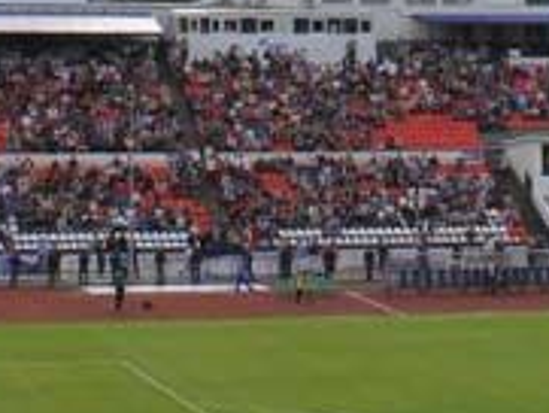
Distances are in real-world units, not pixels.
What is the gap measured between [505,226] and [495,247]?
466 cm

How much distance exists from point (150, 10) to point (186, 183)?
1460cm

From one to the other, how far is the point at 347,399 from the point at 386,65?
45746mm

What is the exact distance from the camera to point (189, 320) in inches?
1803

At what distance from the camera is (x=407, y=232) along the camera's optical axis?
62.7 m

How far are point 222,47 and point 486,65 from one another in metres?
9.39

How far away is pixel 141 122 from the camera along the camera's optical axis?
6972 centimetres

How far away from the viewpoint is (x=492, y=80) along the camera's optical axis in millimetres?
76282

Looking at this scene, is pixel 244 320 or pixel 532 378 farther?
pixel 244 320

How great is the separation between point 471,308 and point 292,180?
18.4 meters

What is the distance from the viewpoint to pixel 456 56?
78626 mm

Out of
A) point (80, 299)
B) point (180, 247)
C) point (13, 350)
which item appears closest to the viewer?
point (13, 350)

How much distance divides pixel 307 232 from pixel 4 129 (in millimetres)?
11039

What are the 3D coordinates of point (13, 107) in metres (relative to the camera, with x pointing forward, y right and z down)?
(69.85, -8.10, -3.07)

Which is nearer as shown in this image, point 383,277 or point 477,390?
point 477,390

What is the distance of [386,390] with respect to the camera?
32756 mm

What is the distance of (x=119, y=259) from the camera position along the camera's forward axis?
51145 mm

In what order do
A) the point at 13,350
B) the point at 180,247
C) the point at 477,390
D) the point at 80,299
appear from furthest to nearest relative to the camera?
the point at 180,247, the point at 80,299, the point at 13,350, the point at 477,390

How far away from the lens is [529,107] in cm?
7444

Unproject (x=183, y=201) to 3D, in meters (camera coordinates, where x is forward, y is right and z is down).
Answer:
(63.96, -2.59, -0.13)

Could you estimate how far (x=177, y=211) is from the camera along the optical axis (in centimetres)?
6312

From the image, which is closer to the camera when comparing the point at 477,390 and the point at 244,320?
the point at 477,390

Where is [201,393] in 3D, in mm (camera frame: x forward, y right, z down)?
(32437, -1048, 2701)
